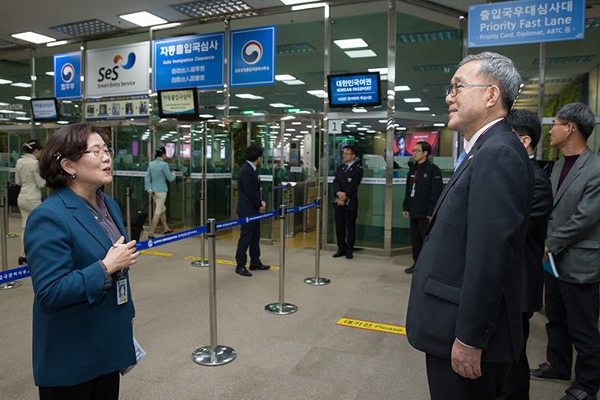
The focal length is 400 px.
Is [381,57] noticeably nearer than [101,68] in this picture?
Yes

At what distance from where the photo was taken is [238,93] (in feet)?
26.4

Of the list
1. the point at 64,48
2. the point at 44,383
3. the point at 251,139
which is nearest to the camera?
the point at 44,383

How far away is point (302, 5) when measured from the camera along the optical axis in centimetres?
723

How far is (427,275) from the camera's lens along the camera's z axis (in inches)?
55.4

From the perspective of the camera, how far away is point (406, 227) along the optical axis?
23.9 ft

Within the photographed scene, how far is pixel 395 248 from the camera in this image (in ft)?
23.5

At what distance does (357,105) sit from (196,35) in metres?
3.62

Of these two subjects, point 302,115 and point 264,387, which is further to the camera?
point 302,115

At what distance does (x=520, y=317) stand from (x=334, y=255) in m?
5.52

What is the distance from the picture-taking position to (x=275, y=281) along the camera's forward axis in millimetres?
5367

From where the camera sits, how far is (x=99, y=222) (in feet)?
5.46

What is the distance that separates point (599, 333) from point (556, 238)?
679 mm

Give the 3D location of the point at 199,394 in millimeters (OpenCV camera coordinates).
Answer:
(-675, 1306, 2703)

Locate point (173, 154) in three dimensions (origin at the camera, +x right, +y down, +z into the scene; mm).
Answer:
(-2800, -1003, 8945)

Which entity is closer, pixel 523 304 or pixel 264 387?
pixel 523 304

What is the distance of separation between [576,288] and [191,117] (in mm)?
7175

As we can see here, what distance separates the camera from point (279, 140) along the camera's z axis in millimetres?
8070

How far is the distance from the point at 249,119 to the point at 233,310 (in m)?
4.74

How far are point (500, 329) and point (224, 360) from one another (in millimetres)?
2342

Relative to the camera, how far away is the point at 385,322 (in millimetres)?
4012

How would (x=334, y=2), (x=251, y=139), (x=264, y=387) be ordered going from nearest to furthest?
(x=264, y=387), (x=334, y=2), (x=251, y=139)

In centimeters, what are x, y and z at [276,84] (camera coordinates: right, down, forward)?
(-45, -222, 773)
